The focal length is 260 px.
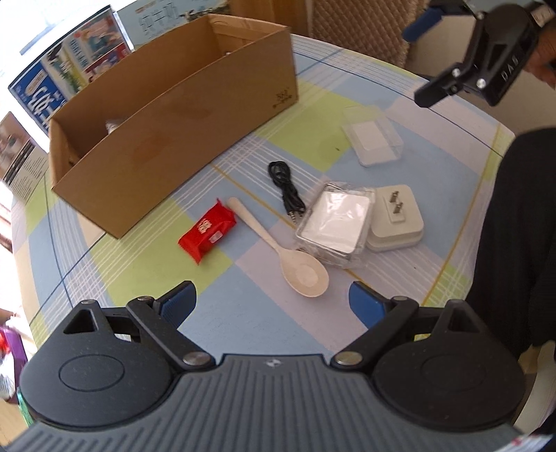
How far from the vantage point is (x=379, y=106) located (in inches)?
13.81

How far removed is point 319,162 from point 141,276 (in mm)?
263

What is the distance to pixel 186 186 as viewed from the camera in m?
0.33

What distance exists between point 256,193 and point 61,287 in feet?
1.10

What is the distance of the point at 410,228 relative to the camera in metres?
0.22

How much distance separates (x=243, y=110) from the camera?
31.8 cm

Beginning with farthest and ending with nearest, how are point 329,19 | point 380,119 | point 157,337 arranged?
point 329,19, point 380,119, point 157,337

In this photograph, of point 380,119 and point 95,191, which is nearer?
point 95,191

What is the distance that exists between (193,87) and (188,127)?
51 mm

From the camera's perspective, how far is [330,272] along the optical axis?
248mm

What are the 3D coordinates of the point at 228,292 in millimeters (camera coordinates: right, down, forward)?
(-46, 73, 258)

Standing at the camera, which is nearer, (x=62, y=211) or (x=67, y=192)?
(x=67, y=192)

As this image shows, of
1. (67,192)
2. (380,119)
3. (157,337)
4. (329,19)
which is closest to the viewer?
(157,337)

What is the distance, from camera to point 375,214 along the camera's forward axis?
229 millimetres

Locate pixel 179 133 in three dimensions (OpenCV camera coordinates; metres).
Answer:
(-0.109, -0.103, 0.275)

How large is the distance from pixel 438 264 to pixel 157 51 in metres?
0.53

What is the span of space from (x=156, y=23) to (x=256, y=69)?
38.9 centimetres

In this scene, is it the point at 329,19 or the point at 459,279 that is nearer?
the point at 459,279

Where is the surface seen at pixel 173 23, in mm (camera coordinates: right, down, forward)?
(-236, -475, 445)

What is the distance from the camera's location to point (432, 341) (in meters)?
0.06

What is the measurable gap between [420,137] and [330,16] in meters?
0.75

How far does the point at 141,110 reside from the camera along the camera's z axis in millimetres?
221

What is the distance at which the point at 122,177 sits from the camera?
256mm
